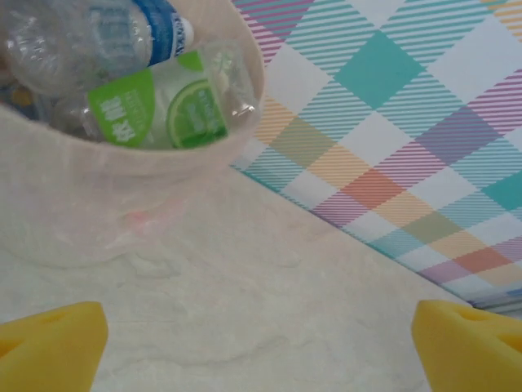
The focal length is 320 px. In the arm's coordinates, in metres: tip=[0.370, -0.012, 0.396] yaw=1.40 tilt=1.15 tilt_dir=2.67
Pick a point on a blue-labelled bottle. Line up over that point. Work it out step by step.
Blue-labelled bottle: pixel (124, 34)
Where the gripper would land: (77, 391)
Offset right in the image: about -0.066 m (measured parallel to the ground, though from here the point appears right of the landing spot)
Offset up in the image: about 0.198 m
Image right, in the arm's axes = (cos(yaw), sin(yaw)) = (cos(1.40), sin(1.40)) = (0.170, 0.985)
Image up, in the arm's axes = (-sin(yaw), cos(yaw)) = (-0.985, 0.170)
Move = offset right * image right + offset up * image up = -0.066 * (0.170, 0.985) + 0.198 * (-0.985, 0.170) = (-0.206, -0.031) m
Target = tip + move = (0.370, -0.012) + (-0.206, -0.031) = (0.164, -0.043) m
Length of the move = sqrt((-0.206)^2 + (-0.031)^2) = 0.208 m
Lined up already (within 0.02 m)? 0.208 >= 0.02, so no
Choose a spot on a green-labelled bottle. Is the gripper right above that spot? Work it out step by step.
Green-labelled bottle: pixel (164, 107)
Where the gripper would land: (77, 391)
Offset right in the image: about -0.030 m (measured parallel to the ground, though from here the point appears right of the landing spot)
Offset up in the image: about 0.131 m
Image right, in the arm's axes = (cos(yaw), sin(yaw)) = (cos(1.40), sin(1.40)) = (0.170, 0.985)
Image up, in the arm's axes = (-sin(yaw), cos(yaw)) = (-0.985, 0.170)
Move = offset right * image right + offset up * image up = -0.030 * (0.170, 0.985) + 0.131 * (-0.985, 0.170) = (-0.134, -0.007) m
Target = tip + move = (0.370, -0.012) + (-0.134, -0.007) = (0.236, -0.019) m
Length of the move = sqrt((-0.134)^2 + (-0.007)^2) = 0.134 m
Lined up (within 0.02 m)? 0.134 >= 0.02, so no
